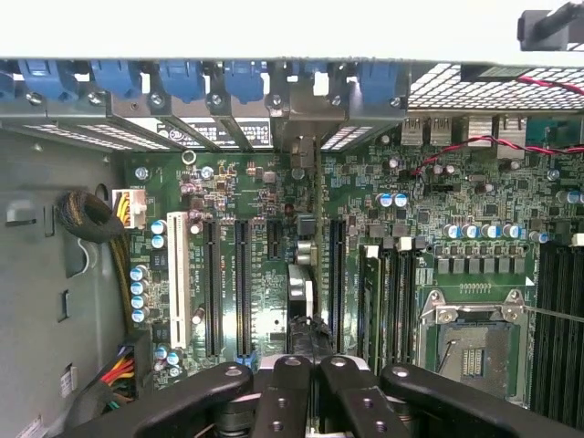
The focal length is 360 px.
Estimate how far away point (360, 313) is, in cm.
24.0
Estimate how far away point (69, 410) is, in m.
0.18
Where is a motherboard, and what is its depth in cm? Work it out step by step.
Pixel: (418, 250)
Endpoints: (131, 244), (538, 264)
Span in the image = √((538 − 131)² + (264 − 244)²) = 407 px
Real span ≈ 27.2 cm
Distance from the camera = focal length × real span / span in the image = 360 × 27.2 / 407 = 24.1 cm
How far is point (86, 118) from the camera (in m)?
0.12
